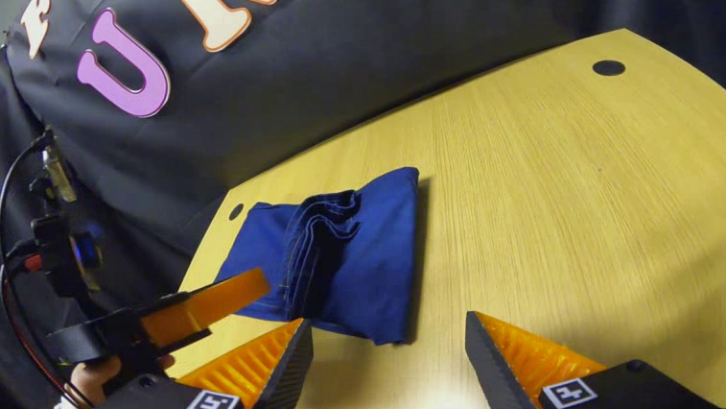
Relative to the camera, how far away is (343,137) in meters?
0.64

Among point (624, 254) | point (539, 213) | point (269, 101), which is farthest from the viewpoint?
point (269, 101)

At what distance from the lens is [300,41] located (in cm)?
47.3

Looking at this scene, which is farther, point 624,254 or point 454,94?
point 454,94

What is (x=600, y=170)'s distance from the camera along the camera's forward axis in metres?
0.25

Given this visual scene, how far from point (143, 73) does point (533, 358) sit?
796mm

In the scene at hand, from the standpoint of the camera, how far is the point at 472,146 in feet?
1.30

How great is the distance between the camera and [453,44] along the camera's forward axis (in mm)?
455

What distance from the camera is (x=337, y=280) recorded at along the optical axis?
335mm

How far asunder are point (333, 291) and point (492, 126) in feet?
1.08

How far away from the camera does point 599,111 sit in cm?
28.5

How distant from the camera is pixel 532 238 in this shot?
0.862ft

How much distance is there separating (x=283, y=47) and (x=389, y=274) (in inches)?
18.71

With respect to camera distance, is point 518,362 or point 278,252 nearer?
point 518,362

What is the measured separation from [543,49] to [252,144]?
0.67 metres

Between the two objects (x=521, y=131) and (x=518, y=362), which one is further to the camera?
(x=521, y=131)

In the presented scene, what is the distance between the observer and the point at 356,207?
0.40 meters

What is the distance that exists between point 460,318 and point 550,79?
0.41 meters

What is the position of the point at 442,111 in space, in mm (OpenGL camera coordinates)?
(136, 180, -492)

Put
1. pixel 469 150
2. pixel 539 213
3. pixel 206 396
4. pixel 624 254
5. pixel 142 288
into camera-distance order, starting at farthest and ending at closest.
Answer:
pixel 142 288 > pixel 469 150 > pixel 539 213 > pixel 624 254 > pixel 206 396

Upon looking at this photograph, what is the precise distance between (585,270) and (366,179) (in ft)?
1.20

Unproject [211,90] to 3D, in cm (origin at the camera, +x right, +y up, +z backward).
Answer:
(-32.7, 26.8, -55.4)

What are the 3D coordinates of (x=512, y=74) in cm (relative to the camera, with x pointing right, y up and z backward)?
(25.6, 25.4, -44.0)
